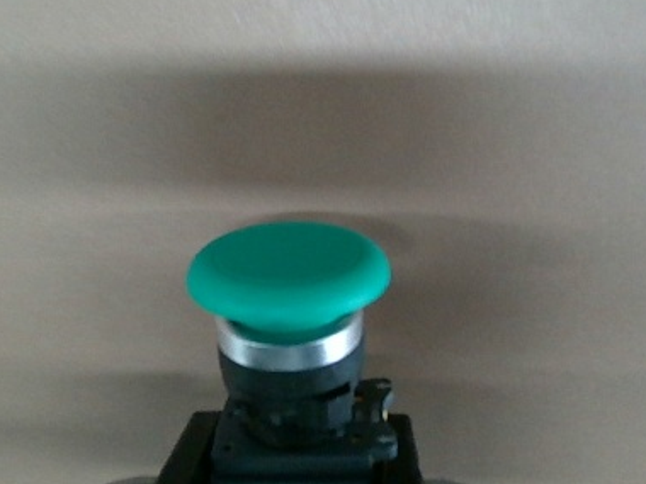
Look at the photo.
the button seen at (x=291, y=313)–the spot at (x=607, y=438) distance (inches)	4
3D dist the spot at (x=186, y=28) to the spot at (x=441, y=233) (inches)	3
the spot at (x=631, y=28)–the spot at (x=538, y=438) distance (inches)	4
the button seen at (x=291, y=313) camera range (inches)	5
depth of the spot at (x=631, y=28) (inches)	6
